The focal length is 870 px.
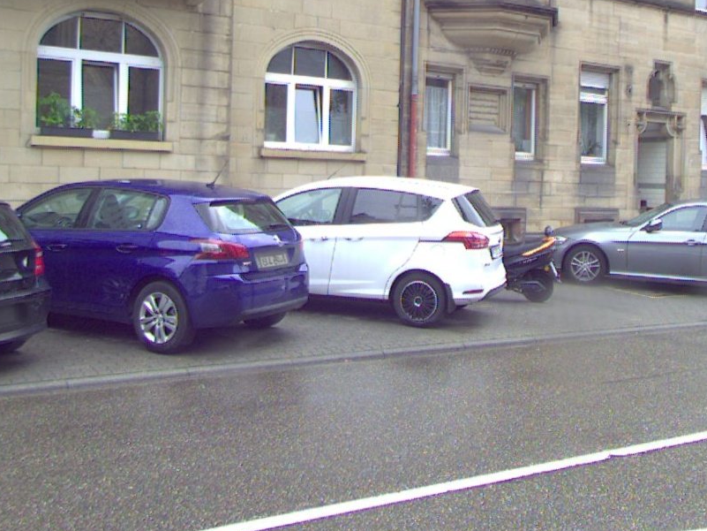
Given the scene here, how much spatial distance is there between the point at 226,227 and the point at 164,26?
6.80m

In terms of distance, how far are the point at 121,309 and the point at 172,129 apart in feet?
20.5

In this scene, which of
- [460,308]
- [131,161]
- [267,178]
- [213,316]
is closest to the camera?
[213,316]

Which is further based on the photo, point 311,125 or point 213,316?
point 311,125

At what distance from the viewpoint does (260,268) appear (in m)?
8.11

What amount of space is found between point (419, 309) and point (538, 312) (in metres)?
2.34

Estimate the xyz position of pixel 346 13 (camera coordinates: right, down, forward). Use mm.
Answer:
(-138, -4444, 15704)

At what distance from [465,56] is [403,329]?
9.33m

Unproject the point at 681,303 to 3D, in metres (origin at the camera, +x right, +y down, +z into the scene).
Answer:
(4.42, 0.48, 11.81)

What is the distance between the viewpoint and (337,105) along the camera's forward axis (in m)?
16.6

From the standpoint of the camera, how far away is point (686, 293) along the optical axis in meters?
12.9

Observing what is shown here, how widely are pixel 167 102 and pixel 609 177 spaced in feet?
35.4

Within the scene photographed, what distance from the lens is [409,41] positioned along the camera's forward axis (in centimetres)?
1640

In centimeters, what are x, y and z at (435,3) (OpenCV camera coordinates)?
(159, -485, 1648)

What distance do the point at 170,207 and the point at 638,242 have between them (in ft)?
26.9

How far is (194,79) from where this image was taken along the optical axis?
45.4 ft

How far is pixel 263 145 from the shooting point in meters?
15.0

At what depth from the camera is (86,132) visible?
508 inches

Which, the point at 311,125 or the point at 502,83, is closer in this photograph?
the point at 311,125

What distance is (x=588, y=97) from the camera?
2046cm

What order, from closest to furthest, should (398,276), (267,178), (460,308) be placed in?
(398,276), (460,308), (267,178)

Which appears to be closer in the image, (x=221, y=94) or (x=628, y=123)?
(x=221, y=94)

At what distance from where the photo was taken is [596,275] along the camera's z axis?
1420cm
